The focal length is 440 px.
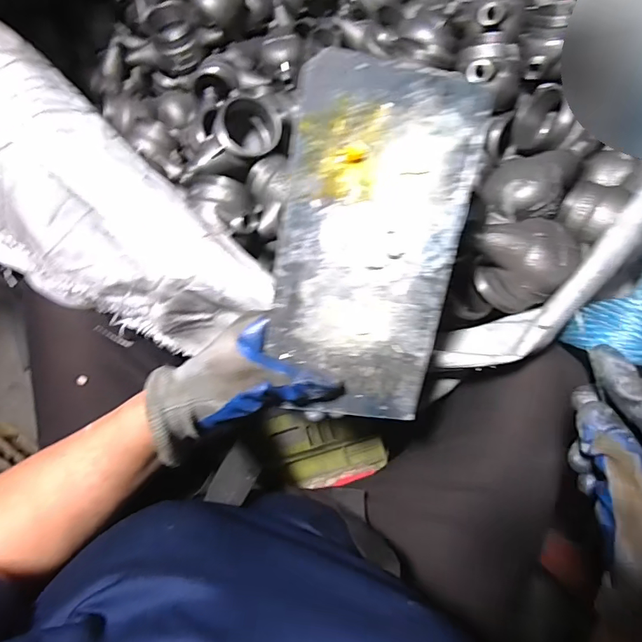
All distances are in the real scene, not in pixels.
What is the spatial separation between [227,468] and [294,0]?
0.845m

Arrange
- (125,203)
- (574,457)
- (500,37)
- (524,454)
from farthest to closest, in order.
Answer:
(500,37), (524,454), (125,203), (574,457)

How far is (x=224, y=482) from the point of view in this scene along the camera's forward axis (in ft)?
1.133

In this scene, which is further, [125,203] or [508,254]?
[508,254]

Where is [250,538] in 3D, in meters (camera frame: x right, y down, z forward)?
(-0.041, 0.125, 0.250)

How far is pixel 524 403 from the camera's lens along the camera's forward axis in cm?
43.1

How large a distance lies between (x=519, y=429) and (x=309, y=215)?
0.991ft

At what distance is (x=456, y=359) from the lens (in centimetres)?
39.7

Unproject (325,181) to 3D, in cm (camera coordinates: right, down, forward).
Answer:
(0.3, -9.0, 28.0)

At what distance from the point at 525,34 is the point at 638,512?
59.3cm

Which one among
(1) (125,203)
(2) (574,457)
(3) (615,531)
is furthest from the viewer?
(1) (125,203)

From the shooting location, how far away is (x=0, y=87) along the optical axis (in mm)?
356

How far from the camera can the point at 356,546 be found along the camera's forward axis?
32.3cm

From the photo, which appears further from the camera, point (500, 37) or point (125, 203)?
point (500, 37)

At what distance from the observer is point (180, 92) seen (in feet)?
2.419

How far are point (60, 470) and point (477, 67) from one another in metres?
0.578

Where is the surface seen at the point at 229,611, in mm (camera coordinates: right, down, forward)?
(-42, 135, 202)

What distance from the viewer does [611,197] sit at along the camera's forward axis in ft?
1.507

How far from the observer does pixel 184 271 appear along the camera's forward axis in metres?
0.382

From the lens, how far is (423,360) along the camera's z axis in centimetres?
32.3

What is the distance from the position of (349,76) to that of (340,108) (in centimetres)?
1.8

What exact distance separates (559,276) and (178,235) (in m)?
0.355
